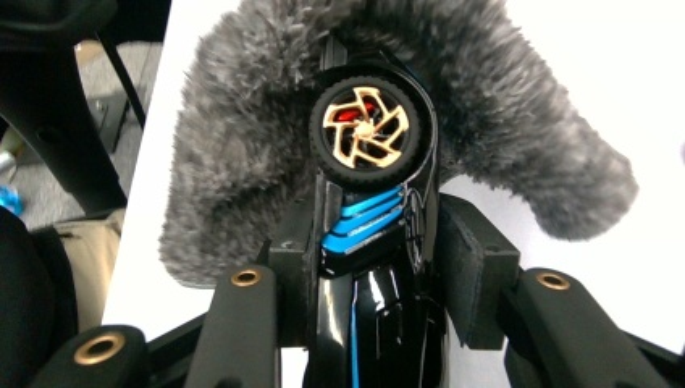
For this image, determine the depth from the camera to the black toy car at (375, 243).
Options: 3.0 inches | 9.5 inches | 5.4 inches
3.0 inches
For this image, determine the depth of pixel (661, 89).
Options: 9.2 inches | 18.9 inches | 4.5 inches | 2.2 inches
9.2 inches
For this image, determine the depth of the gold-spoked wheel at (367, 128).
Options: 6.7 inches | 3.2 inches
3.2 inches
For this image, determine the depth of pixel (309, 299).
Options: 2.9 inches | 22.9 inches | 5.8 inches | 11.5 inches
2.9 inches
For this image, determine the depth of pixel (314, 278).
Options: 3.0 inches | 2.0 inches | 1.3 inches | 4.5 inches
3.0 inches
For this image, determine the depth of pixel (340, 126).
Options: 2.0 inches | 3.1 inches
3.1 inches
